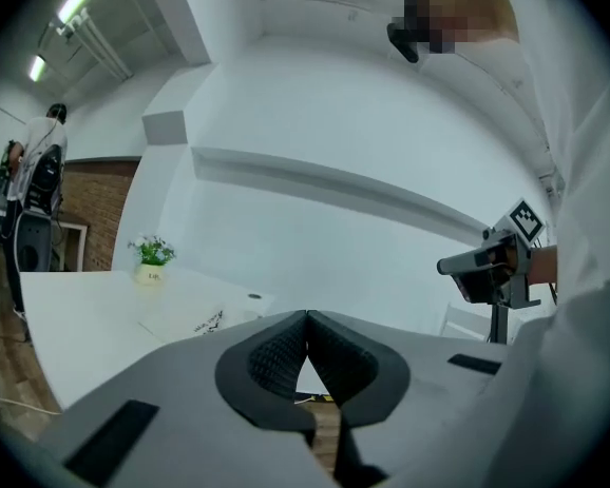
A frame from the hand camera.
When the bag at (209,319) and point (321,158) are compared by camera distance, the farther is point (321,158).
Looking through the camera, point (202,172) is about 930 millimeters away.
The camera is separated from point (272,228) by 941 millimeters.
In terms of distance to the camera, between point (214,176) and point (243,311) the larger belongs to point (214,176).
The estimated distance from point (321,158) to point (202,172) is 817 millimeters.
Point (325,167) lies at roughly 811 millimeters from the camera.
